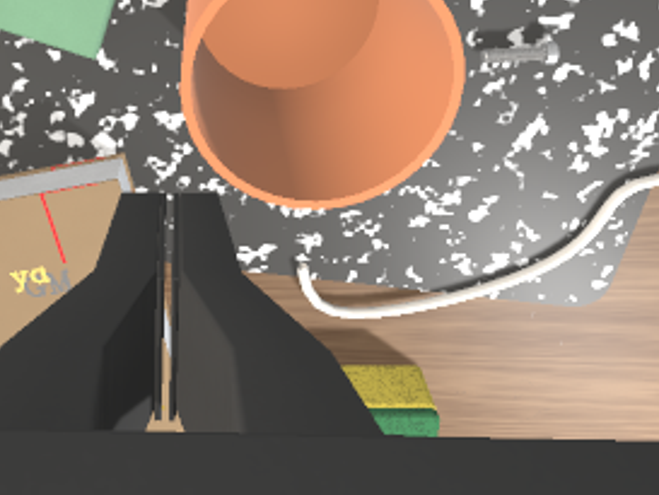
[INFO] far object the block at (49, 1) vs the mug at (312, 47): the mug
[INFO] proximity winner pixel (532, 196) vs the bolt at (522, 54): the bolt at (522, 54)
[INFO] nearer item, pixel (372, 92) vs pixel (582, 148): pixel (372, 92)
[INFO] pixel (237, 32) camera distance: 29cm
